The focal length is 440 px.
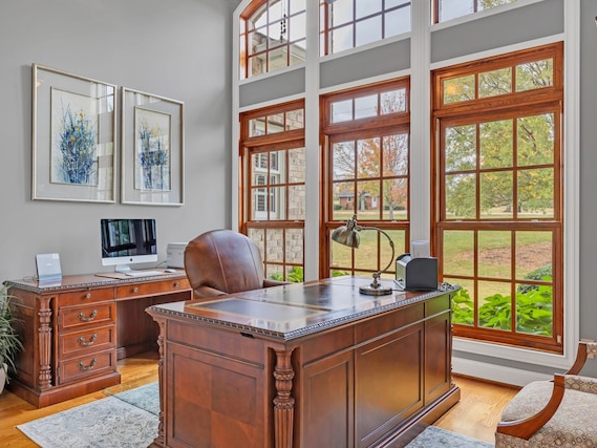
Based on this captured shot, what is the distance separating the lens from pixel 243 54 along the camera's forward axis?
5.41 metres

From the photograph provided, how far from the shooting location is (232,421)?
190 cm

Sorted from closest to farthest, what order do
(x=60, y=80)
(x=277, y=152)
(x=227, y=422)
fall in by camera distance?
(x=227, y=422), (x=60, y=80), (x=277, y=152)

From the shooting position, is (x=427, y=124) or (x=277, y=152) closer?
(x=427, y=124)

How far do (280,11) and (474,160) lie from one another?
292cm

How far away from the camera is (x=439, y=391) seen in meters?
2.86

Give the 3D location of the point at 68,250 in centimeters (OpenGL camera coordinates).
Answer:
(-202, -23, -383)

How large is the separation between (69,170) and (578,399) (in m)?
3.93

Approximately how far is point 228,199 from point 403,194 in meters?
2.20

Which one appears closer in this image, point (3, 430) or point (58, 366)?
point (3, 430)

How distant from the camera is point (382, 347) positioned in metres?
2.28

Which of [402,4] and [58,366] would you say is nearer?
[58,366]

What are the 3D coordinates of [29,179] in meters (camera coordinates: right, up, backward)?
(-2.21, 0.36, -3.59)

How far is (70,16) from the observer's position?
12.7 ft

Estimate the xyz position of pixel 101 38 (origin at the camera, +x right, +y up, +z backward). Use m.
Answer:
(-1.84, 1.73, -4.08)

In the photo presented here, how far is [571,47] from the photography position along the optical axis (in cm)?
322

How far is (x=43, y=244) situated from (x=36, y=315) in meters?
0.79

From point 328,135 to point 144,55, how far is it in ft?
6.73

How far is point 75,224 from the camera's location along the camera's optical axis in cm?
388

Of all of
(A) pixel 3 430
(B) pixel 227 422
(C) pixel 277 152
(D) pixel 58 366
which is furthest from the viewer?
(C) pixel 277 152

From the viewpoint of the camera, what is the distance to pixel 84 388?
3.27 m

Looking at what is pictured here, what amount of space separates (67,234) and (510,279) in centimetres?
376

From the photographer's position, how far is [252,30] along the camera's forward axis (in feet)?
17.7
